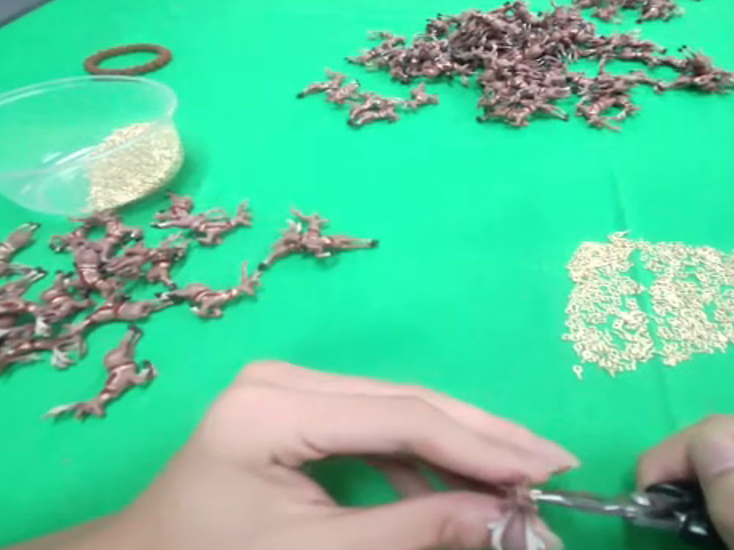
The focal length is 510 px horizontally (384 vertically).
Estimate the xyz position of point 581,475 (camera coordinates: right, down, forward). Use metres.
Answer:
(0.080, 0.096, 0.193)

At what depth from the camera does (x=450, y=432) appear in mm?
148

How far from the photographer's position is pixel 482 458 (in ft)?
0.481

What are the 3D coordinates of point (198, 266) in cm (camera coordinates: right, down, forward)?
(-9.3, -0.9, 29.9)

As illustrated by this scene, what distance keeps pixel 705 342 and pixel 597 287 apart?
56 mm

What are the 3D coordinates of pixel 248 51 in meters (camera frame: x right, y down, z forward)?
(-0.119, -0.300, 0.488)

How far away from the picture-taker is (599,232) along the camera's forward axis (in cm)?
27.6

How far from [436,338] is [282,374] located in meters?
0.096

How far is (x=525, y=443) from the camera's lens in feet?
0.523

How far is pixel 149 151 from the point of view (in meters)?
0.335

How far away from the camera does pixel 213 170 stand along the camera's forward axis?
358mm

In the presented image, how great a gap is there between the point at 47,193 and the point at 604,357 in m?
0.365

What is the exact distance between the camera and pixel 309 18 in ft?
1.766

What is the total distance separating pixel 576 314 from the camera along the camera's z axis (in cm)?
24.3

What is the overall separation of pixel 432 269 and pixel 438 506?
0.502ft

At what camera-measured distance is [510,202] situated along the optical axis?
0.301m
